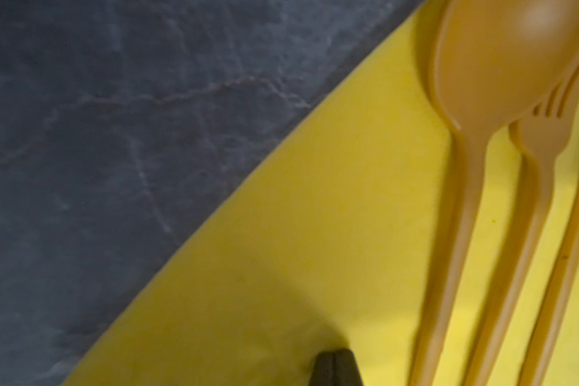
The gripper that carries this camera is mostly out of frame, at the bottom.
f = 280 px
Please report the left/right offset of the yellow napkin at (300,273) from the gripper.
left 0.007 meters
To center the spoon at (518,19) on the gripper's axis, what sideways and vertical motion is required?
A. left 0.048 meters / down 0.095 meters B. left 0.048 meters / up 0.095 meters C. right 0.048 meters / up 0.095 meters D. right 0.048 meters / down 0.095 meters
C
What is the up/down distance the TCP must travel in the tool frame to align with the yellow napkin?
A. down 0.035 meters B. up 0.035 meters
B
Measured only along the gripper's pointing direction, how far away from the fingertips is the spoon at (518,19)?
0.020 meters
